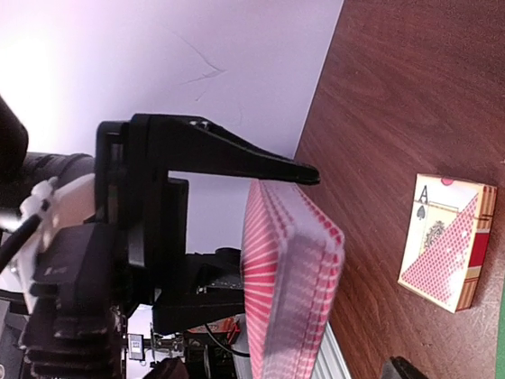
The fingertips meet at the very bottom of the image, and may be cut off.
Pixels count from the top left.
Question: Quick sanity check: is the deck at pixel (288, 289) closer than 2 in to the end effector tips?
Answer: Yes

